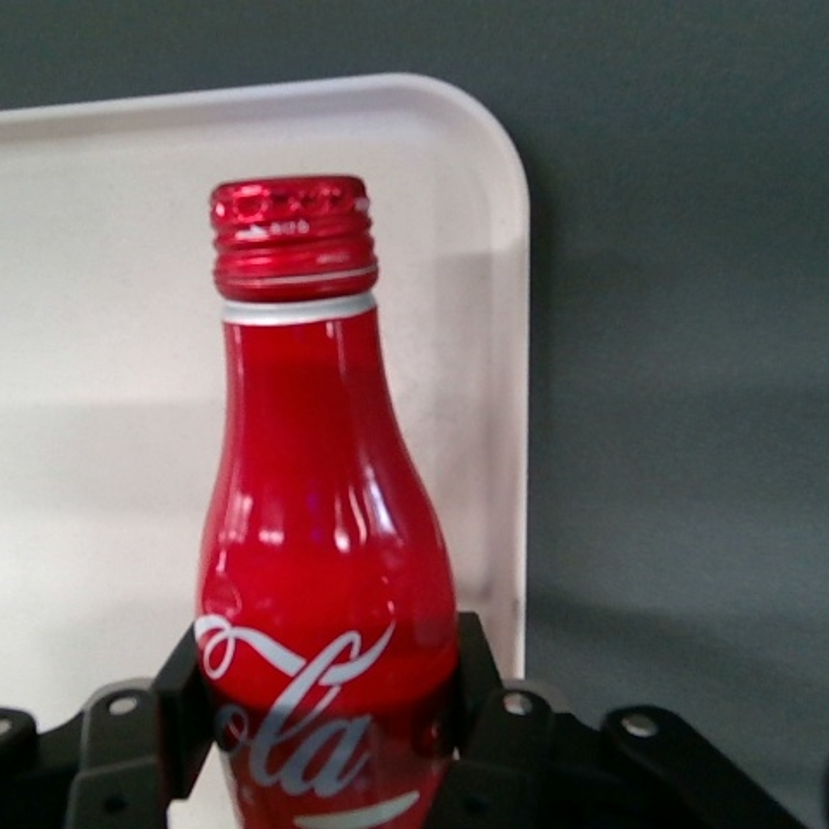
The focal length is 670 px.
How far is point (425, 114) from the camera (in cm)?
17.8
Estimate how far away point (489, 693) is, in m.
0.110
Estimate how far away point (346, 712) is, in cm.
10.5
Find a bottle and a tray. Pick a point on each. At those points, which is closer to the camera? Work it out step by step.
Bottle: pixel (323, 603), depth ≈ 10.3 cm
Tray: pixel (16, 370), depth ≈ 21.0 cm
Comparison: 10.3 < 21.0
Closer: bottle
